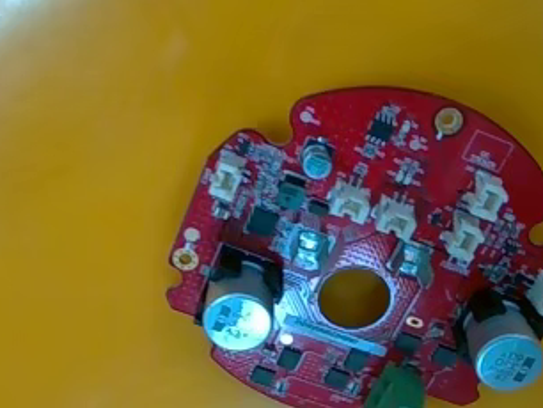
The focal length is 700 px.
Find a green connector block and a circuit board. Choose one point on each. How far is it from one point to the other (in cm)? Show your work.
Green connector block: at (393, 407), depth ~ 17.0 cm
Circuit board: at (435, 203), depth ~ 16.0 cm
Difference across the image ~ 5.1 cm
Depth difference = 17.0 - 16.0 = 1.0 cm
Distance = sqrt(difference across the image**2 + depth difference**2) = sqrt(5.1**2 + 1.0**2) = 5.2 cm
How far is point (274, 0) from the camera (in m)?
0.160
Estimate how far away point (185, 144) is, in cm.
16.8
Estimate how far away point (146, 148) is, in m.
0.168
